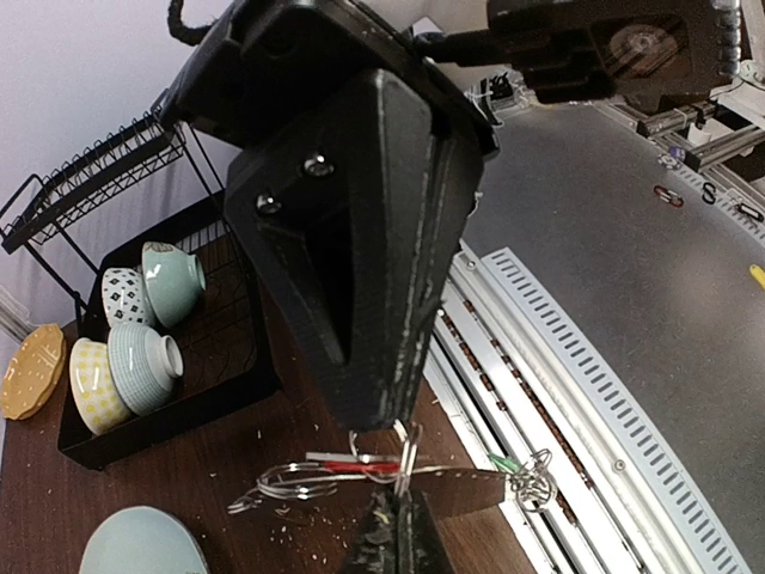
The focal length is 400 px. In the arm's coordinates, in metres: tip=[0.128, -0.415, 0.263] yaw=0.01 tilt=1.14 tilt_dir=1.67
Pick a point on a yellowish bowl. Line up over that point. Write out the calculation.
Yellowish bowl: pixel (99, 403)
Going straight down, the gripper lands at: (462, 555)
Offset right in the image ≈ -0.363 m
Offset up in the image ≈ 0.113 m
Image right, in the arm's axes = (cos(yaw), sin(yaw)) = (cos(0.01), sin(0.01)) = (1.000, 0.010)
Image up, in the arm's axes = (-sin(yaw), cos(yaw)) = (-0.010, 1.000)
Move = offset right × image right + offset up × image up = -0.363 × (1.000, 0.010) + 0.113 × (-0.010, 1.000) = (-0.364, 0.109) m
Target = tip + move = (0.128, -0.415) + (-0.364, 0.109) = (-0.236, -0.306) m
Length of the move = √((-0.364)² + 0.109²) = 0.380 m
Lined up already (within 0.02 m)? 0.380 ≥ 0.02, so no
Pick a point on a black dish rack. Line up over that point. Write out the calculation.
Black dish rack: pixel (248, 379)
Going straight down, the gripper lands at: (462, 555)
Offset right in the image ≈ -0.185 m
Offset up in the image ≈ 0.152 m
Image right, in the arm's axes = (cos(yaw), sin(yaw)) = (cos(0.01), sin(0.01)) = (1.000, 0.010)
Image up, in the arm's axes = (-sin(yaw), cos(yaw)) = (-0.010, 1.000)
Move = offset right × image right + offset up × image up = -0.185 × (1.000, 0.010) + 0.152 × (-0.010, 1.000) = (-0.187, 0.150) m
Target = tip + move = (0.128, -0.415) + (-0.187, 0.150) = (-0.059, -0.265) m
Length of the move = √((-0.187)² + 0.150²) = 0.240 m
Lined up already (within 0.02 m)? 0.240 ≥ 0.02, so no
